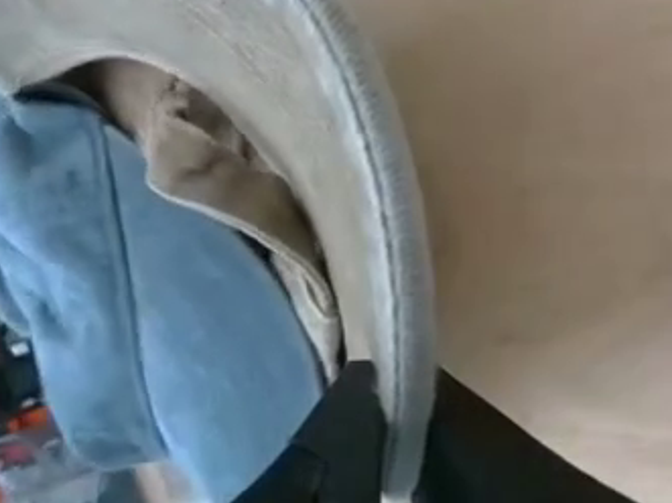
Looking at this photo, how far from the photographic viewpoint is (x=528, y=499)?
61mm

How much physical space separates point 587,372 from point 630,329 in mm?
17

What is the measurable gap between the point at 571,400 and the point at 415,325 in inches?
3.14

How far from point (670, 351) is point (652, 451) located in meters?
0.03

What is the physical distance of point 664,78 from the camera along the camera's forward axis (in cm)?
10.5

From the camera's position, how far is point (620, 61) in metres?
0.11

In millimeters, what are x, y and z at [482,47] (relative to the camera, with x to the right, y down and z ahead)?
(29, -40, 130)

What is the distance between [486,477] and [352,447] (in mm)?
15

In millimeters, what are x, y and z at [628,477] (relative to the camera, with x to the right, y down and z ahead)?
(64, 49, 141)

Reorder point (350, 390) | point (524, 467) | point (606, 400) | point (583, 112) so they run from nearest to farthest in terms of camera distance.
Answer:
point (524, 467) < point (350, 390) < point (583, 112) < point (606, 400)

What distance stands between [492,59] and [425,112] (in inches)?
0.89

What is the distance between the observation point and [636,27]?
106 millimetres

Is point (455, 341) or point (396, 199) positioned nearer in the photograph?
point (396, 199)

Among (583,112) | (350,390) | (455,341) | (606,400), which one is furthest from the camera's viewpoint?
(455,341)

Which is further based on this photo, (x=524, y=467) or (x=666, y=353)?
(x=666, y=353)

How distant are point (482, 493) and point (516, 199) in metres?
0.08

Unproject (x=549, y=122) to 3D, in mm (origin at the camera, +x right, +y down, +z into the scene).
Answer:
(40, -24, 124)

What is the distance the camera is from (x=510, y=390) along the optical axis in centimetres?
16.1

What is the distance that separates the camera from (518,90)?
12.7 centimetres

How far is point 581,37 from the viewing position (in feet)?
0.37

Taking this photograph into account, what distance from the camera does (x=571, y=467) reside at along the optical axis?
2.67 inches

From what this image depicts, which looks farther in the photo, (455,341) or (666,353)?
(455,341)

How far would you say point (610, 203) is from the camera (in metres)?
0.12
